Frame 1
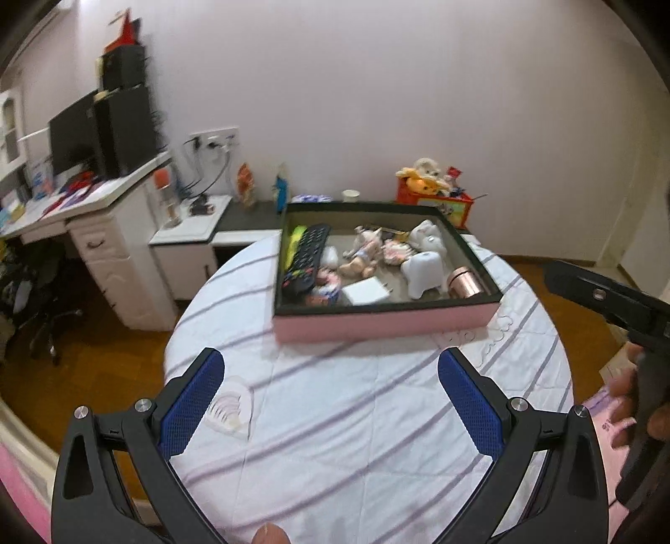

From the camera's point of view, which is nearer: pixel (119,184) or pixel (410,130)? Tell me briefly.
Pixel (119,184) sits closer.
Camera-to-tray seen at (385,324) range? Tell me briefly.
Roughly 0.275 meters from the viewpoint.
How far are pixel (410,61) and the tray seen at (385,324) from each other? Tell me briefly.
1.194 meters or so.
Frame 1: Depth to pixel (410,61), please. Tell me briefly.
0.816 meters from the camera.
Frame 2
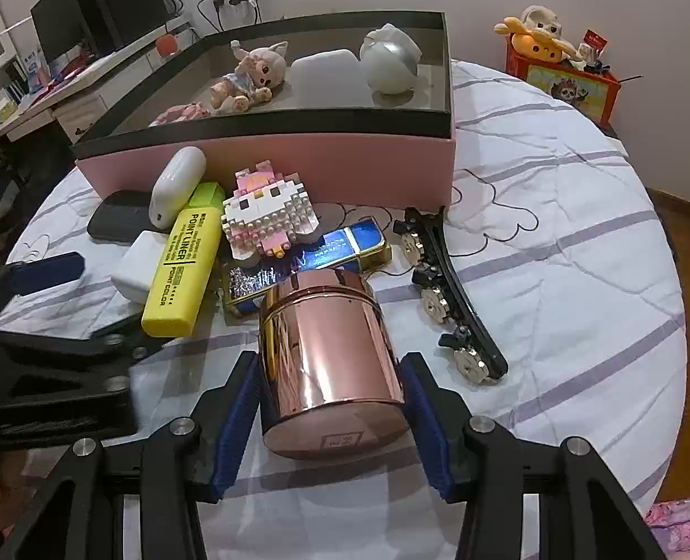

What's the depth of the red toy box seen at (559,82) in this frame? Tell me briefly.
It's about 0.680 meters away.
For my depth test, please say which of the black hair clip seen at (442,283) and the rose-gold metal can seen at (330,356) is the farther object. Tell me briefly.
The black hair clip is further.
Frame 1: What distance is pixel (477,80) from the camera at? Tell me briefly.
About 0.838 meters.
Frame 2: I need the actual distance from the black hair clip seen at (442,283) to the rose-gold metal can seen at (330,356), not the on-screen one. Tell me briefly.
Roughly 0.068 meters in a straight line.
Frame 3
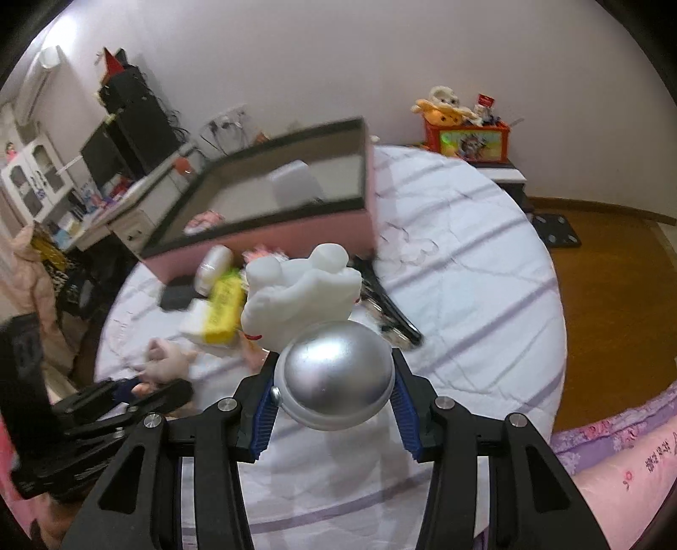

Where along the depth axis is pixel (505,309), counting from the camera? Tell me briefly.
It's 0.156 meters away.
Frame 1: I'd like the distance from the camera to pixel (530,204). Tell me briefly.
It's 1.305 meters away.
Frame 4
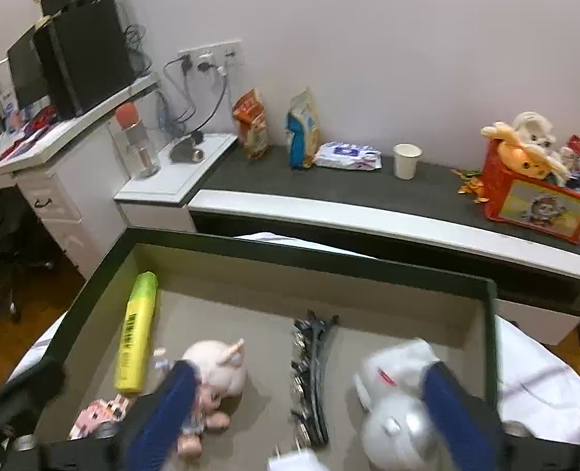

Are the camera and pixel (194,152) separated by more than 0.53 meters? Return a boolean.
True
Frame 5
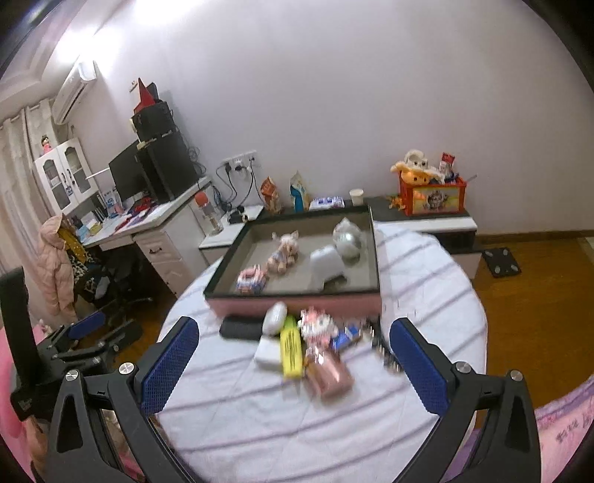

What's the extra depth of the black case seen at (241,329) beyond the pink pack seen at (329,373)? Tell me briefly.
About 0.113 meters.
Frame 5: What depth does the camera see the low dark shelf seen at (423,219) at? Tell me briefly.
Estimated at 0.949 meters.
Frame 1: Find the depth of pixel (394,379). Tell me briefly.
0.255 meters or so.
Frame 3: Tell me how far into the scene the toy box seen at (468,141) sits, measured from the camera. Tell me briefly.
Estimated at 0.763 meters.
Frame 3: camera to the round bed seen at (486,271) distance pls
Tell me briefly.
0.180 meters.
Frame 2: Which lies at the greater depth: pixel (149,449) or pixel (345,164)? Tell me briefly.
pixel (345,164)
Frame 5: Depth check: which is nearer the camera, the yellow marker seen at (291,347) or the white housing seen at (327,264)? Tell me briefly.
The yellow marker.
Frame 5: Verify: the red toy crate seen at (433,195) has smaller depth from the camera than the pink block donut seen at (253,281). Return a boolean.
False
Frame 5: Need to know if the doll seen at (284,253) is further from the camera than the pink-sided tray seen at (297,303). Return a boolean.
True
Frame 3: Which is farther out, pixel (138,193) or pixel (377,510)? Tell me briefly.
Pixel (138,193), by depth.
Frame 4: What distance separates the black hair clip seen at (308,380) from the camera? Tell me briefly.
Around 0.178 meters.
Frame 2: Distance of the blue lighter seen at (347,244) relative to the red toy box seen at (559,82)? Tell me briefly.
Around 0.935 meters, point to point.
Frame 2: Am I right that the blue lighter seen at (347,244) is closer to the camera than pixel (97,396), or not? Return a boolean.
False
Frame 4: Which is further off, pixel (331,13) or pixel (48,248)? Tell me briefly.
Pixel (48,248) is further.
